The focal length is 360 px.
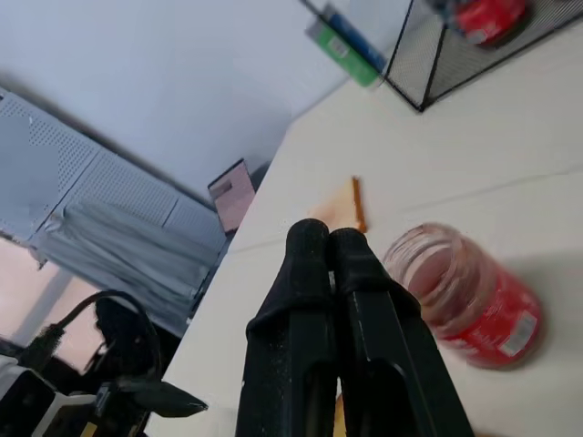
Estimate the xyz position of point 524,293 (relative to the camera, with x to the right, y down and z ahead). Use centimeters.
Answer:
(12.8, 4.0, 19.3)

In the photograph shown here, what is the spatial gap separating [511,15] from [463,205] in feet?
0.681

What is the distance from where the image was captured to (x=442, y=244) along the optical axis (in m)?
0.186

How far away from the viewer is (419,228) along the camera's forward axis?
205 mm

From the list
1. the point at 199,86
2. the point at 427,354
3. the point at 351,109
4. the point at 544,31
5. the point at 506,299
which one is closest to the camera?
the point at 427,354

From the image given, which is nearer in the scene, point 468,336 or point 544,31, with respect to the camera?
point 468,336

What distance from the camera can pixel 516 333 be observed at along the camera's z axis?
0.605 ft

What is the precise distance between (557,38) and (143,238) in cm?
135.7

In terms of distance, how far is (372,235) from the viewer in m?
0.378

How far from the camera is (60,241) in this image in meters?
1.257

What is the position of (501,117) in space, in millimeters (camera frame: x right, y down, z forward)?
(190, -90, 317)

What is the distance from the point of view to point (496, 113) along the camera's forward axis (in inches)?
12.86

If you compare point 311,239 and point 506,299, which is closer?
point 311,239

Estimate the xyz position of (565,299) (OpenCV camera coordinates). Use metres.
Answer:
(0.154, 0.045, 0.199)

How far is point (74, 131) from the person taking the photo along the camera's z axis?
4.537 feet

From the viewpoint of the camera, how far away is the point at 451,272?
172 mm

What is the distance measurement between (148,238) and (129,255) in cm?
10.0

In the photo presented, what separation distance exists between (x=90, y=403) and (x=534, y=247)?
0.311 meters

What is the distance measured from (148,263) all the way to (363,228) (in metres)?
1.153

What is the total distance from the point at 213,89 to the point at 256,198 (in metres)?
0.344

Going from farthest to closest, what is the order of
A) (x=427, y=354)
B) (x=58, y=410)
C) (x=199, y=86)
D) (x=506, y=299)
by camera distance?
1. (x=199, y=86)
2. (x=58, y=410)
3. (x=506, y=299)
4. (x=427, y=354)

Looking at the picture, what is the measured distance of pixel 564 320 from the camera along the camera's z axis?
0.635 ft

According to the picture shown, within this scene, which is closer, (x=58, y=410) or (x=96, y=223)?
(x=58, y=410)
